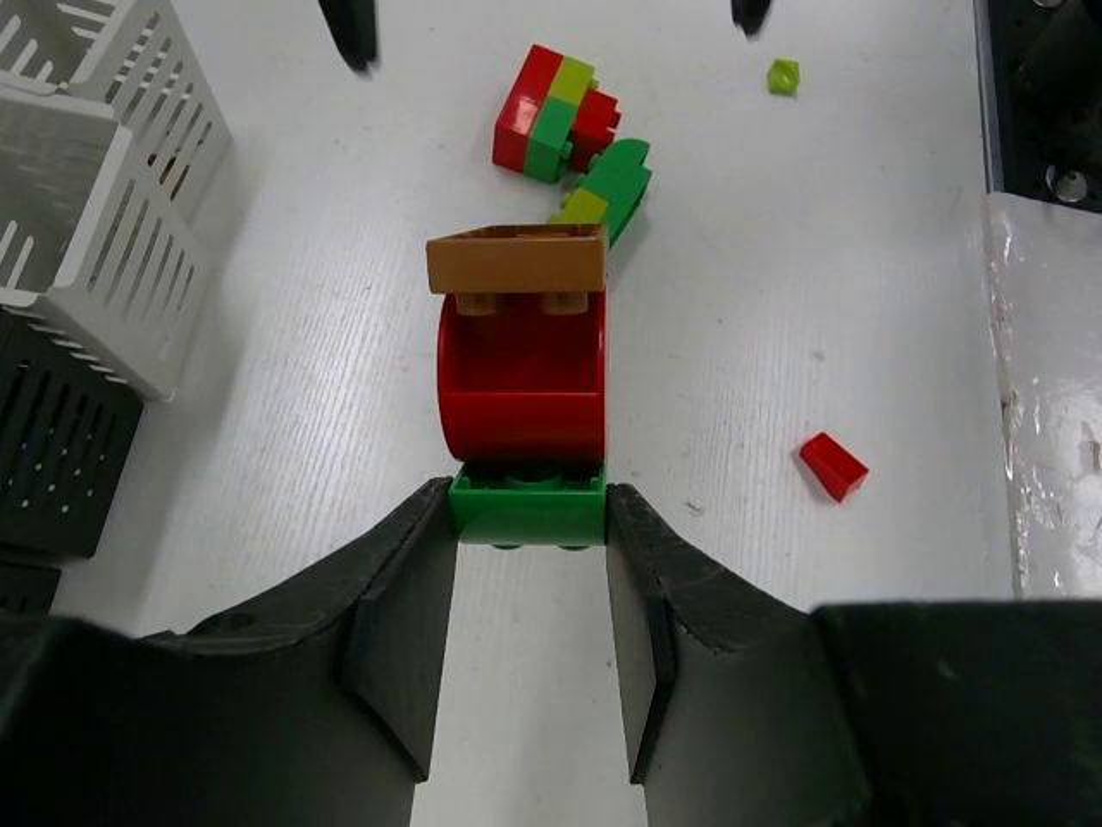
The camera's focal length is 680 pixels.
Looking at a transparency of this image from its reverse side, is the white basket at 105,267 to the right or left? right
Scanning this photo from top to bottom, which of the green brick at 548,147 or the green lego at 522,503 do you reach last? the green lego
